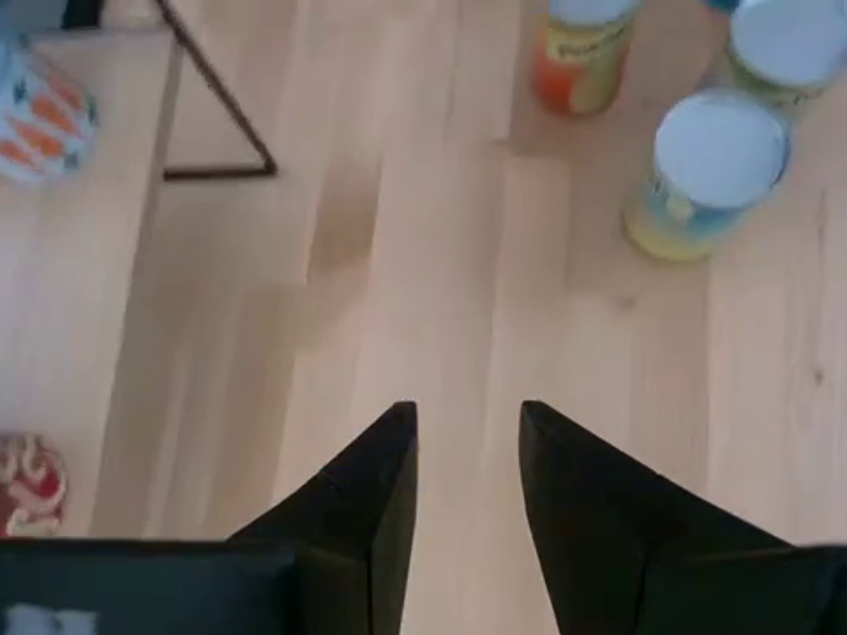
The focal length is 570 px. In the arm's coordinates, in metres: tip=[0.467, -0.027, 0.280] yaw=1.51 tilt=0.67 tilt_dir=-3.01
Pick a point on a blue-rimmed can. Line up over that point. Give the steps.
Blue-rimmed can: pixel (798, 37)
Going straight down, the gripper lands at: (493, 479)
Error right in the picture ≈ 0.176 m
Error up in the picture ≈ 0.225 m
Picture right, in the arm's axes = (cos(yaw), sin(yaw)) = (cos(1.51), sin(1.51)) = (0.061, 0.998)
Picture up, in the arm's axes = (-sin(yaw), cos(yaw)) = (-0.998, 0.061)
Move = error right × picture right + error up × picture up = 0.176 × (0.061, 0.998) + 0.225 × (-0.998, 0.061) = (-0.214, 0.189) m
Target = tip + move = (0.467, -0.027) + (-0.214, 0.189) = (0.253, 0.162) m
Length of the move = √((-0.214)² + 0.189²) = 0.286 m
Lined up before the move (within 0.02 m)? 0.286 ≥ 0.02, so no
